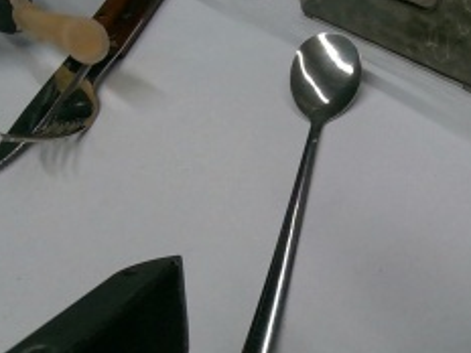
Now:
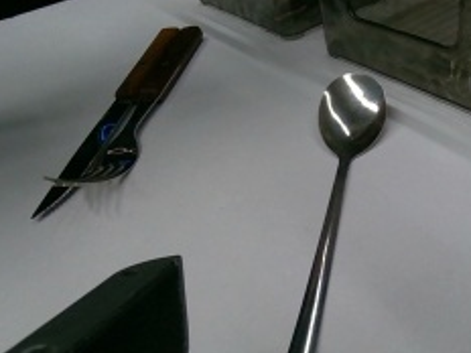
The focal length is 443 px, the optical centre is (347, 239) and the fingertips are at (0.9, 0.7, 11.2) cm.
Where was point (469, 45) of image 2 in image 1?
[449, 8]
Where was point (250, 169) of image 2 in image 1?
[217, 130]
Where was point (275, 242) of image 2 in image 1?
[242, 207]
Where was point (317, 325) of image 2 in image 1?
[284, 293]
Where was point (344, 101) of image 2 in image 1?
[317, 61]
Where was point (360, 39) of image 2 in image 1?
out of view
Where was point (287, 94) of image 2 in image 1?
[257, 53]
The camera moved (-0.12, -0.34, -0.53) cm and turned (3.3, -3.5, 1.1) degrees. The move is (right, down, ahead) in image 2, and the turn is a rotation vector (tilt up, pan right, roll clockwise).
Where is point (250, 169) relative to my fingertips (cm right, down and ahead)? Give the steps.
Same point in image 1: (217, 130)
Lens distortion: small
With the camera's turn undone = (217, 130) rotated by (-3.3, 3.5, -1.1) degrees = (246, 160)
Disparity in y = 160 - 169 = -9 px, too small to triangulate
Depth by eye ≈ 22.7 cm
Right of the camera = (x - centre x) * depth / focal length = (250 - 347) * 22.7 / 443 = -5.0 cm
Down from the camera = (y - centre y) * depth / focal length = (169 - 239) * 22.7 / 443 = -3.6 cm
From the fingertips = (right, down, depth) - fingertips = (-5.0, -3.6, 22.7) - (0.9, 0.7, 11.2) = (-5.9, -4.3, 11.5) cm
Between the fingers? no
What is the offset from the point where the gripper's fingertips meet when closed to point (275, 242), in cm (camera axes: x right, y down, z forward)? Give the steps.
Same point in image 1: (242, 207)
Lens distortion: small
With the camera's turn undone = (242, 207) rotated by (-3.3, 3.5, -1.1) degrees = (270, 235)
Disparity in y = 235 - 242 = -7 px, too small to triangulate
Depth by eye ≈ 18.9 cm
Right of the camera = (x - centre x) * depth / focal length = (275 - 347) * 18.9 / 443 = -3.1 cm
Down from the camera = (y - centre y) * depth / focal length = (242 - 239) * 18.9 / 443 = 0.1 cm
From the fingertips = (right, down, depth) - fingertips = (-3.1, 0.1, 18.9) - (0.9, 0.7, 11.2) = (-4.0, -0.6, 7.7) cm
Between the fingers? no
